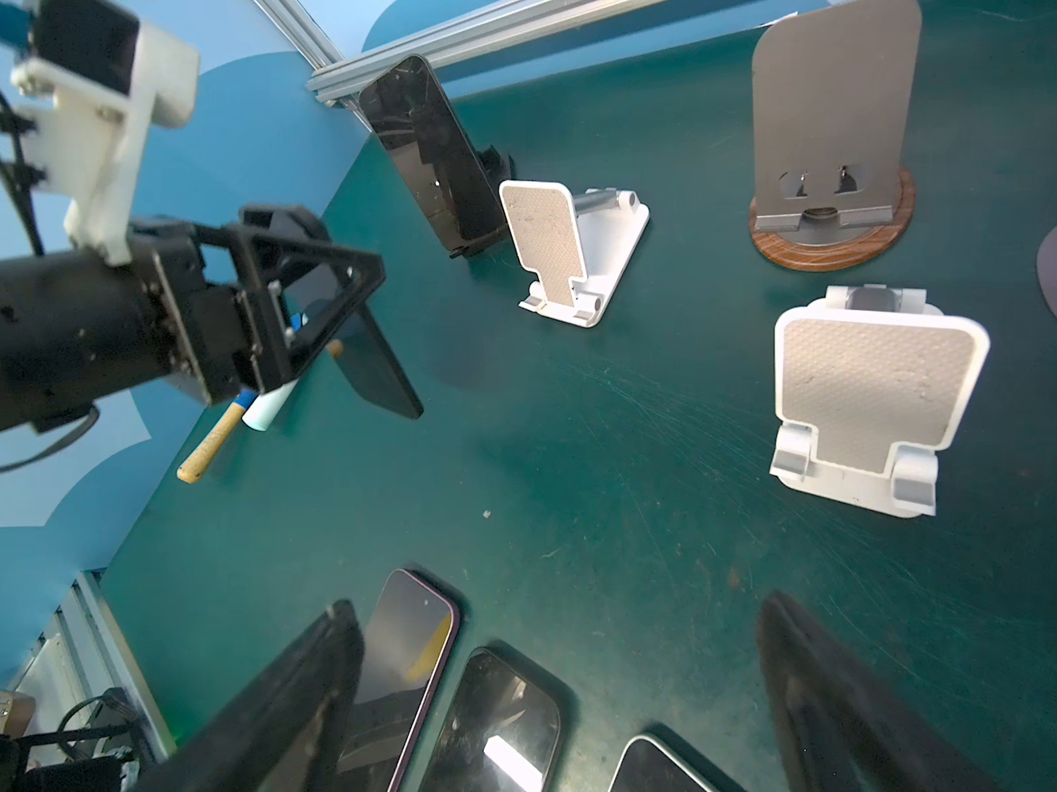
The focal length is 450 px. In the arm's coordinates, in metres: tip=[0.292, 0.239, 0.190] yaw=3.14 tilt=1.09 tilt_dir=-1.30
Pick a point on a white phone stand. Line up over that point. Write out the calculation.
White phone stand: at (880, 363)
Going straight down, the gripper lands at: (701, 641)
Error right in the picture: about 0.098 m
Error up in the picture: about 0.083 m
Picture right, in the arm's axes = (cos(yaw), sin(yaw)) = (cos(3.14), sin(3.14)) = (-1.000, 0.002)
Picture up, in the arm's axes = (-sin(yaw), cos(yaw)) = (-0.002, -1.000)
Move = error right * picture right + error up * picture up = 0.098 * (-1.000, 0.002) + 0.083 * (-0.002, -1.000) = (-0.098, -0.083) m
New position = tip + move = (0.292, 0.239) + (-0.098, -0.083) = (0.194, 0.156) m
Length of the move = sqrt((-0.098)^2 + (-0.083)^2) = 0.128 m
Already lined up (within 0.02 m)? 0.128 >= 0.02, so no
